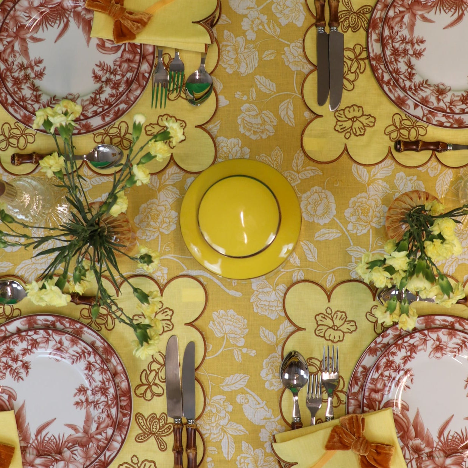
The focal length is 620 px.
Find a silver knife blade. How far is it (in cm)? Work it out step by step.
Position in the image: (173, 379)
Edges: (171, 336), (175, 418)
Size in pixels = √((175 - 171)² + (418 - 336)²) = 82 px
True size ≈ 13.2 cm
Depth = focal length · true size / size in pixels = 620 · 13.2 / 82 = 99.8 cm
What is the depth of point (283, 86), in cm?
103.3
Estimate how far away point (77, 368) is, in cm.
99.9
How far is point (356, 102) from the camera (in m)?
1.024
